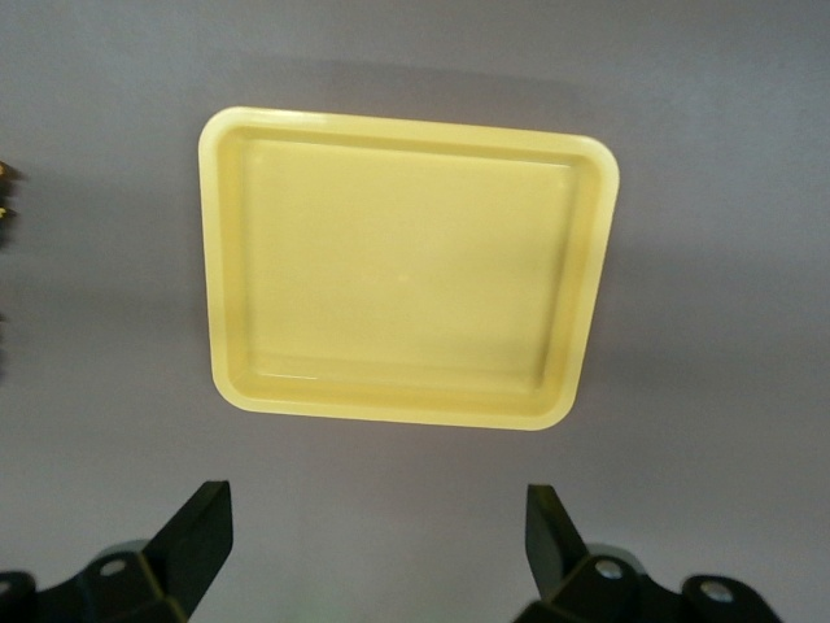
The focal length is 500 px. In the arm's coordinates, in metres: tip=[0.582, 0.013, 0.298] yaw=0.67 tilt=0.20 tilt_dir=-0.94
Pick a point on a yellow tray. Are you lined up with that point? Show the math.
Yellow tray: pixel (405, 269)
Where the gripper would land: (405, 276)
Error right in the picture ≈ 0.001 m
Error up in the picture ≈ 0.007 m
Picture right, in the arm's axes = (cos(yaw), sin(yaw)) = (cos(0.67), sin(0.67)) = (0.784, 0.621)
Picture up, in the arm's axes = (-sin(yaw), cos(yaw)) = (-0.621, 0.784)
Move = error right × picture right + error up × picture up = 0.001 × (0.784, 0.621) + 0.007 × (-0.621, 0.784) = (-0.004, 0.006) m
Target = tip + move = (0.582, 0.013) + (-0.004, 0.006) = (0.578, 0.019) m
Distance to move = √((-0.004)² + 0.006²) = 0.007 m
Lined up (within 0.02 m)? 0.007 < 0.02, so yes
